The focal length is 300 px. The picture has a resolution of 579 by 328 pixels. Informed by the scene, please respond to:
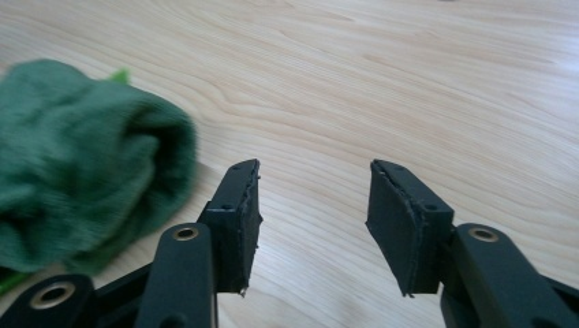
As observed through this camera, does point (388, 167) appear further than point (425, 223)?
Yes

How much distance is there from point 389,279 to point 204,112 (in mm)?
176

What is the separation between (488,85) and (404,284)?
0.726ft

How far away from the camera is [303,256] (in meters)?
0.161

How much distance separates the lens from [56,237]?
0.474ft

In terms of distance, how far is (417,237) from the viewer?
0.238ft

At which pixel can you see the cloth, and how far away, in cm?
[83,164], 14.4 cm

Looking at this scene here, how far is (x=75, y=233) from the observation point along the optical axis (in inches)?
5.70

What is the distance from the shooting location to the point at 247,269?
8.0 cm

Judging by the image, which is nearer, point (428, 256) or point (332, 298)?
point (428, 256)

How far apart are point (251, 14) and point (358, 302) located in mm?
305

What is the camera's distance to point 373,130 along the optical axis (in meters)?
0.212

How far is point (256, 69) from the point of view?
0.872 ft

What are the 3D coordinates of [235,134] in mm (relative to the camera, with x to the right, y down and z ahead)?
(-39, -21, 218)

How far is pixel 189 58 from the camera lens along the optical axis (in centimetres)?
28.2

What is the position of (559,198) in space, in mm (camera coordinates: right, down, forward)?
(157, 20, 171)

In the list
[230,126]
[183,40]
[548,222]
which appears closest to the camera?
[548,222]

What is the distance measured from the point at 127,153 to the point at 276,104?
117 mm
